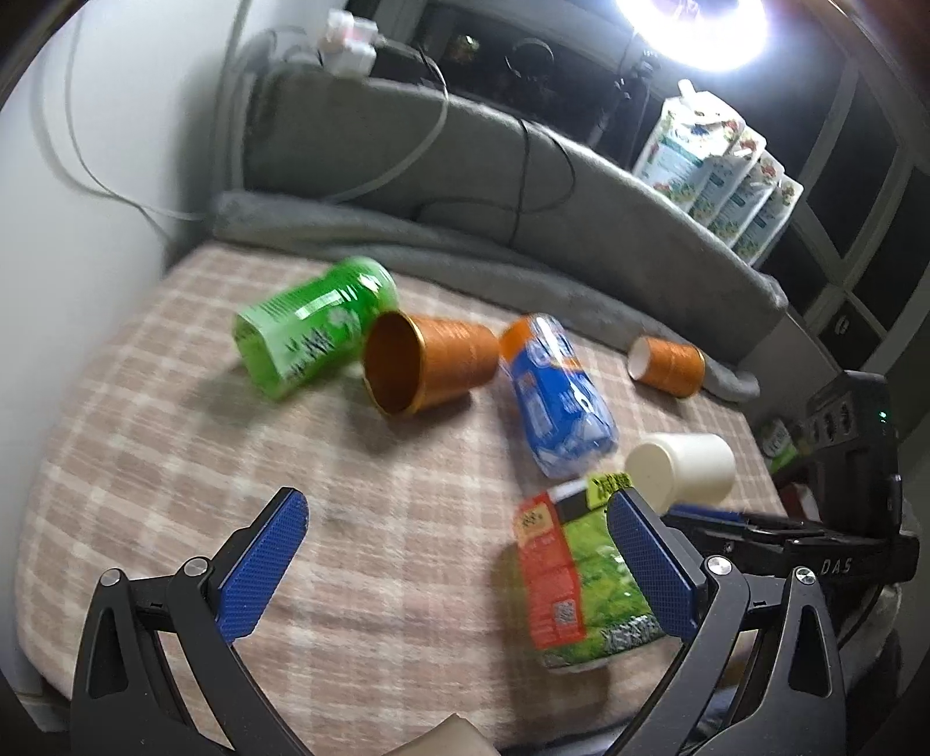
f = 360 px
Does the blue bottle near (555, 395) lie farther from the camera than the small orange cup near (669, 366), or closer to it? closer
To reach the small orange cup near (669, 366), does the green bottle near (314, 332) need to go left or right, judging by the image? right
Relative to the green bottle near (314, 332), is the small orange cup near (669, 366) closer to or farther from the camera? farther
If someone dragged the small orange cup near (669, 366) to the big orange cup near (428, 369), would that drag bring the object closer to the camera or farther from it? closer
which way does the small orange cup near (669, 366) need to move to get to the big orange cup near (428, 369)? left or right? left
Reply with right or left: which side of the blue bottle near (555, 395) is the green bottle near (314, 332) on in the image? left
